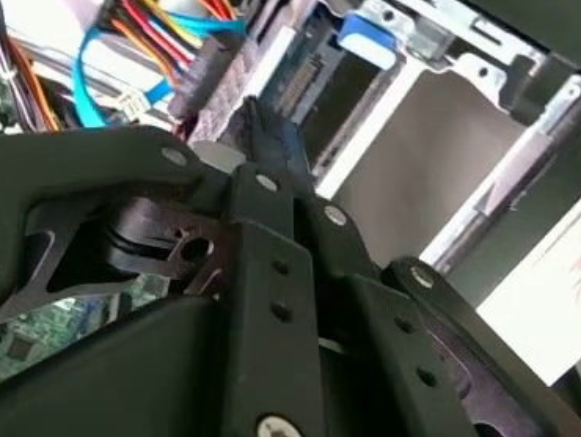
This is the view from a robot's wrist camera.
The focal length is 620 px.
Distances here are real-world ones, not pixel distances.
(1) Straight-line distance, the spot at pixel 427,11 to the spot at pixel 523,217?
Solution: roughly 2.9 inches
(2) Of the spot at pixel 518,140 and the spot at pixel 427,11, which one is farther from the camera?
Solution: the spot at pixel 518,140
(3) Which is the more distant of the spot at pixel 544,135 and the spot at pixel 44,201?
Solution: the spot at pixel 544,135
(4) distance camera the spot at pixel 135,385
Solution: roughly 2.8 inches
